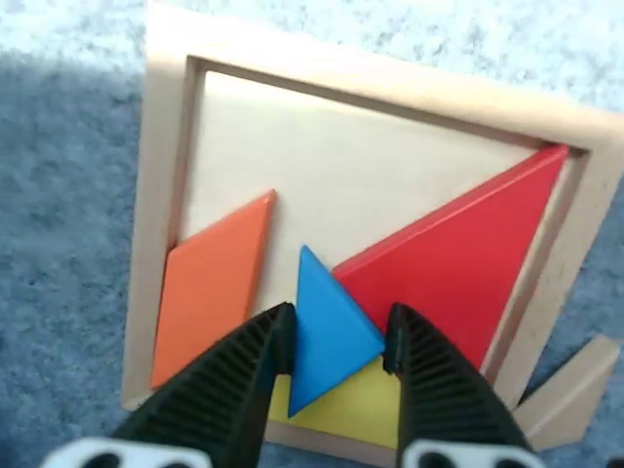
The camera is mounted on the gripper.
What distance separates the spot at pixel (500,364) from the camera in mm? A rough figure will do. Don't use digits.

One hundred twenty-nine millimetres

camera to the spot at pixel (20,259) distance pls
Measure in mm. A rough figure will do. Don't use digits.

One hundred thirty-eight millimetres

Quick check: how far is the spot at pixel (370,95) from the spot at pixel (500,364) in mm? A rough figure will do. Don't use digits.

Eighty-five millimetres

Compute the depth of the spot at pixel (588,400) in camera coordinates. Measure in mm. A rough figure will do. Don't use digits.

One hundred thirty-one millimetres

